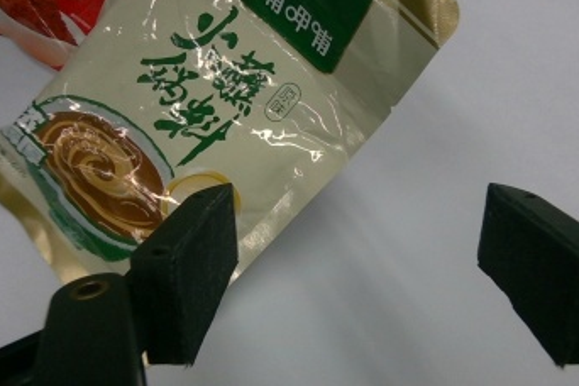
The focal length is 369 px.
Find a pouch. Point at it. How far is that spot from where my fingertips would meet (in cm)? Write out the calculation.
Where the fingertips would meet: pixel (356, 203), depth ~ 11.2 cm
Pouch: pixel (224, 106), depth ~ 14.7 cm
Forward = object depth - fingertip depth = 14.7 - 11.2 = 3.5 cm
Right of the fingertips ~ -5.0 cm
Down from the fingertips ~ -3.7 cm
Total distance = sqrt(forward**2 + right**2 + down**2) = sqrt(3.5**2 + (-5.0)**2 + (-3.7)**2) = 7.1 cm
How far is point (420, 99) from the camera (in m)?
0.21
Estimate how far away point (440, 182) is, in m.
0.19
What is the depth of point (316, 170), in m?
0.15
